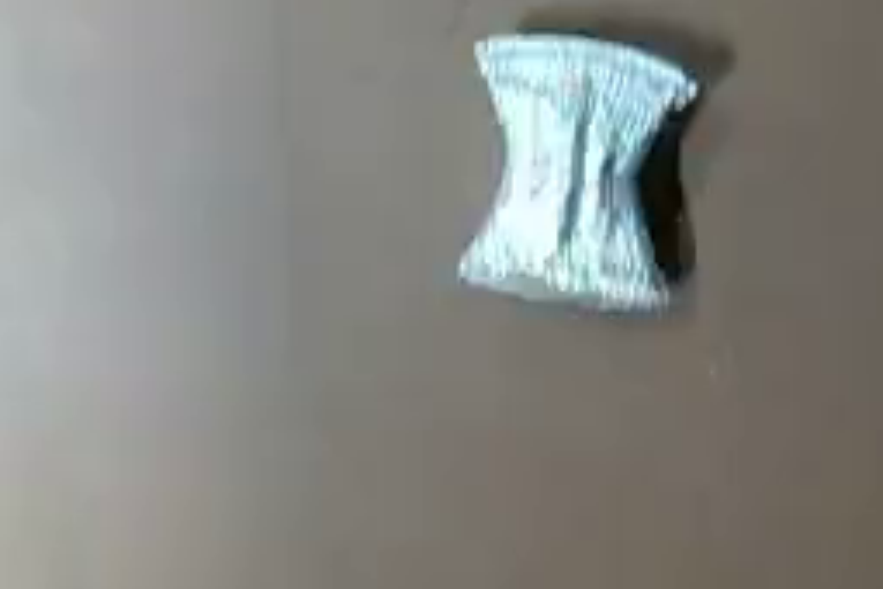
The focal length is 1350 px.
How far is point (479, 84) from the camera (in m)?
0.596
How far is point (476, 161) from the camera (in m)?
0.605
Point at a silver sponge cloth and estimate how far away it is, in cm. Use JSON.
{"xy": [586, 105], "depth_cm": 57.5}
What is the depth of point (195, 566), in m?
0.676
